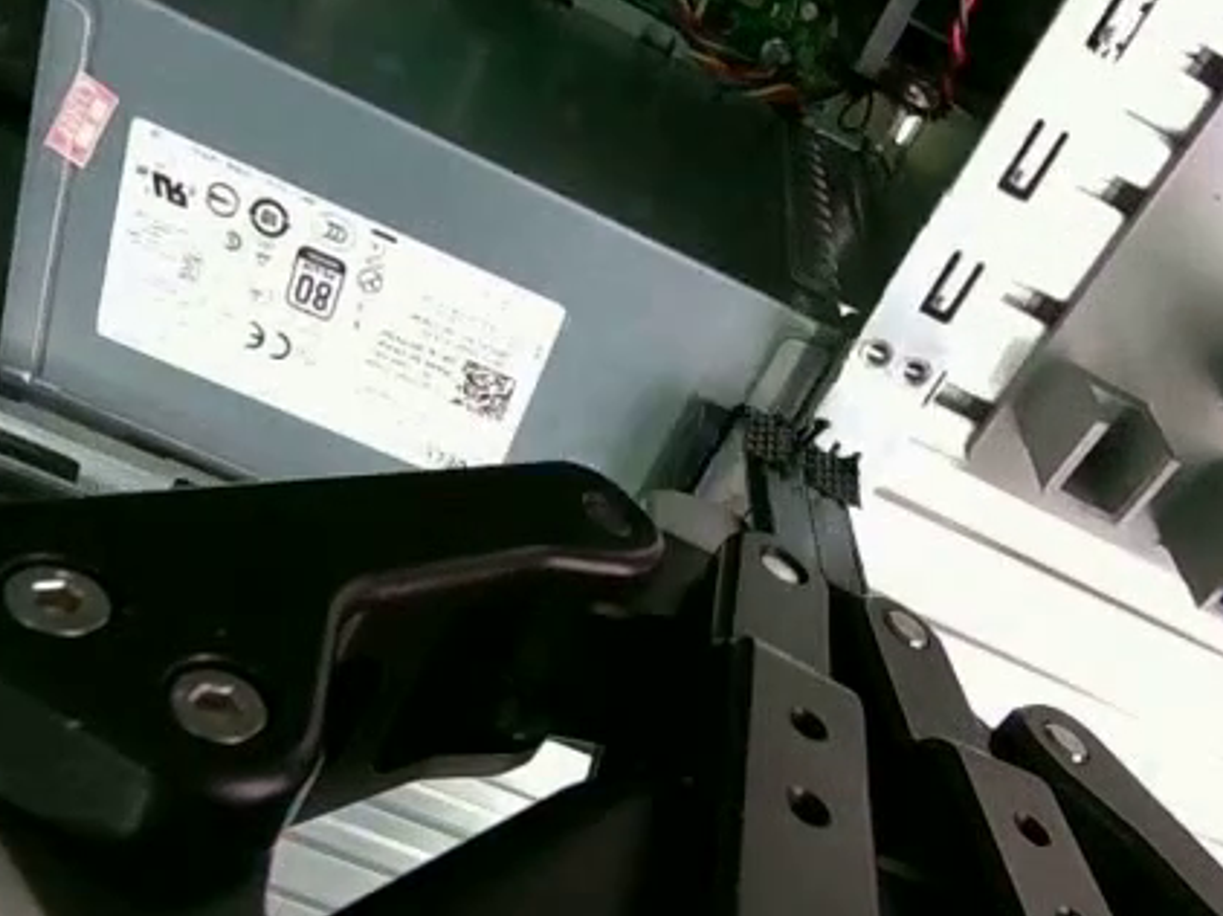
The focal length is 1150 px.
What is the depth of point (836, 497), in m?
0.158
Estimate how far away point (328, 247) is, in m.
0.198
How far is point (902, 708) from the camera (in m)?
0.111
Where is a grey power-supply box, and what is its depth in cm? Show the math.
Pixel: (352, 250)
Edges: (28, 184), (785, 202)
Span in pixels = sqrt((785 - 28)**2 + (202 - 184)**2) = 757 px
Actual span ~ 14.3 cm
Depth = focal length * actual span / span in pixels = 1150 * 14.3 / 757 = 21.7 cm
